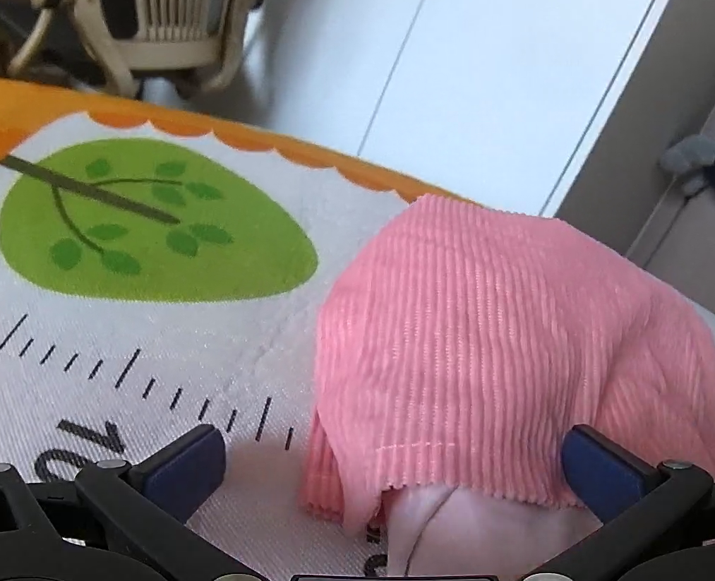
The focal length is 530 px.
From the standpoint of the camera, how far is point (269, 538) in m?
0.129

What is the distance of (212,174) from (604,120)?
57.9cm

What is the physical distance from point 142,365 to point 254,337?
0.146ft

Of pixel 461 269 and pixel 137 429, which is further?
pixel 461 269

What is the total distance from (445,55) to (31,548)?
2.892 feet

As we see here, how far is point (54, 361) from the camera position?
5.94 inches

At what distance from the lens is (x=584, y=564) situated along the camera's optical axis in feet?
0.204

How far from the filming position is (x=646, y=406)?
153mm

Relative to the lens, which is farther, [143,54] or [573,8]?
[143,54]

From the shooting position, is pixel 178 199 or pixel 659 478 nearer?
pixel 659 478

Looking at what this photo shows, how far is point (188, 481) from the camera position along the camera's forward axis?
11.5 cm

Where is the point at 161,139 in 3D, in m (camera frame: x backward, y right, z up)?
(-0.286, -0.114, 0.087)

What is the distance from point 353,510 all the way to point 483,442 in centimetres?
3.8

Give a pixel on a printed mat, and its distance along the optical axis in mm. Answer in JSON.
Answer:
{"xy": [39, 376], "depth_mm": 144}

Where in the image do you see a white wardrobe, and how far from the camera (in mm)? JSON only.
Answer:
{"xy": [533, 3], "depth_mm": 680}

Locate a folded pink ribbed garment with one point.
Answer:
(503, 347)

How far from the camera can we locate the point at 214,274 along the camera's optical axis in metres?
0.213

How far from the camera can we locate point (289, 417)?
16.7cm

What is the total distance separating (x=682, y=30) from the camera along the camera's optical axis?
2.029ft

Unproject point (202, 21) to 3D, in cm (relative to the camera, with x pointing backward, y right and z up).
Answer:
(-91.3, -30.8, 52.1)
